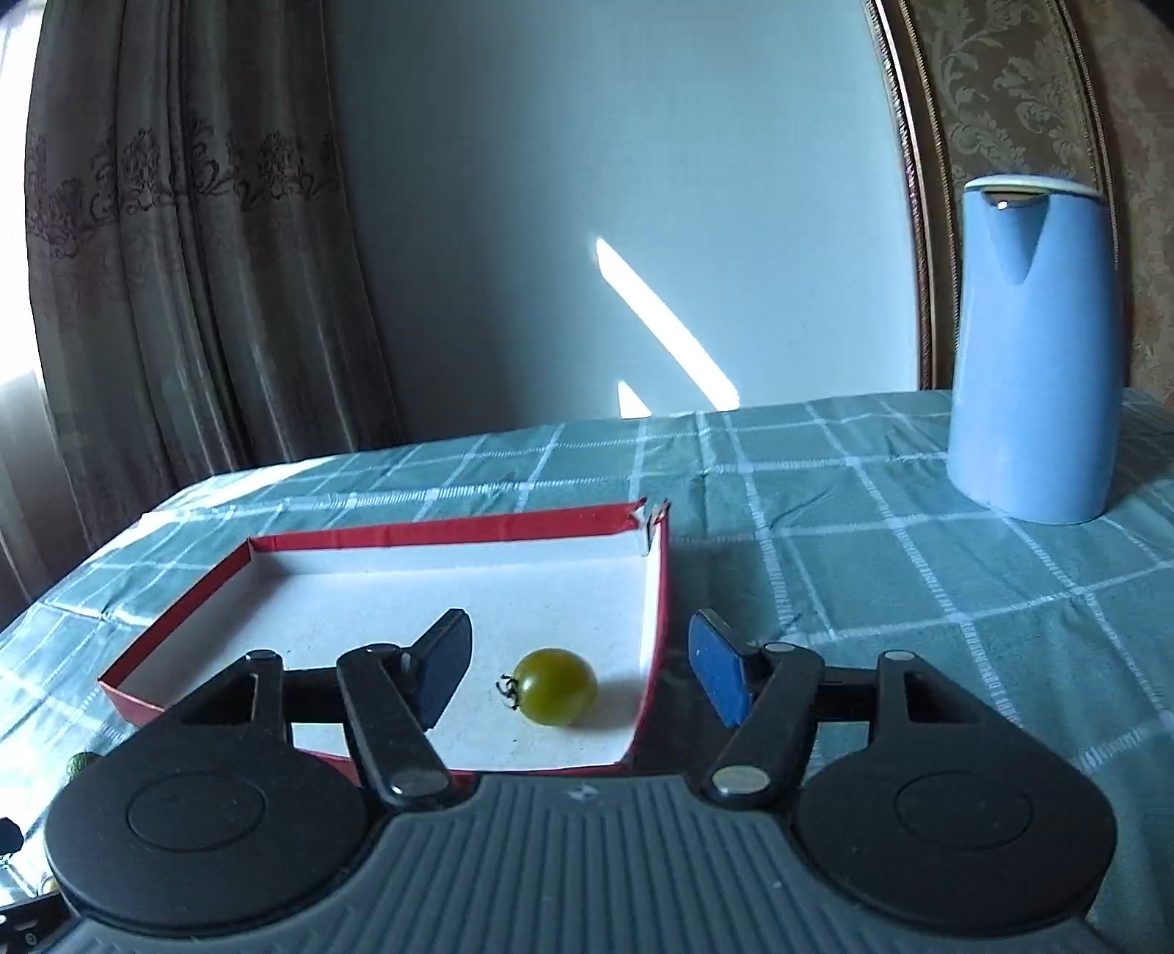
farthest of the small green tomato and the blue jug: blue jug
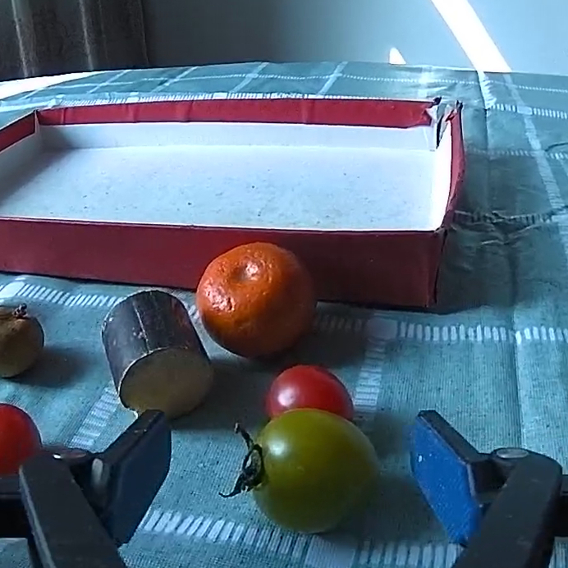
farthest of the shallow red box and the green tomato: shallow red box
